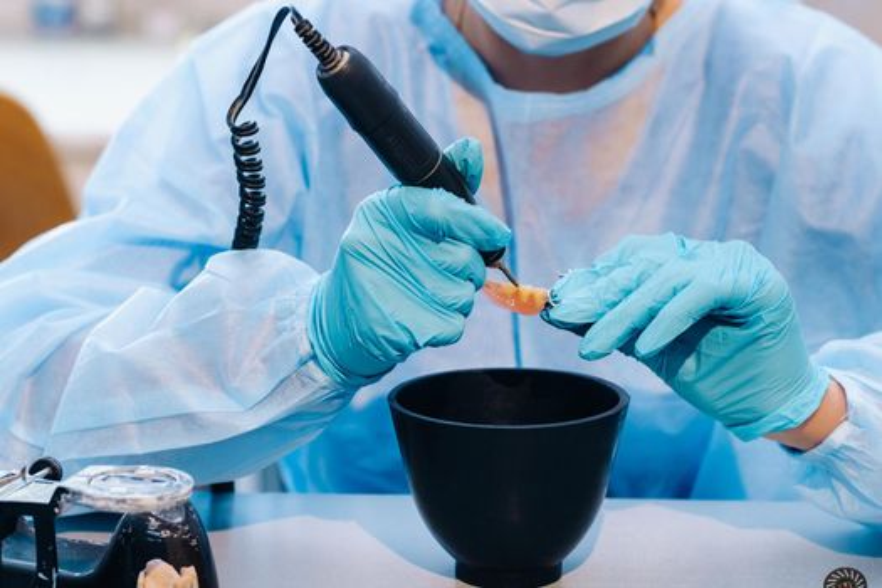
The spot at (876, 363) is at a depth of 114 centimetres.
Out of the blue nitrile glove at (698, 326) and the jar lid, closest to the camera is the jar lid.
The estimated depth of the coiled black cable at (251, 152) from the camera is 111 centimetres.
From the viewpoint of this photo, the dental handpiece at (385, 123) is 101 centimetres away.
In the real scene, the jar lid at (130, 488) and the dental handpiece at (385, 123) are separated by 25 centimetres, point to point.
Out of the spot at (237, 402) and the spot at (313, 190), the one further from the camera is the spot at (313, 190).
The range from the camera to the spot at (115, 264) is 128 centimetres.
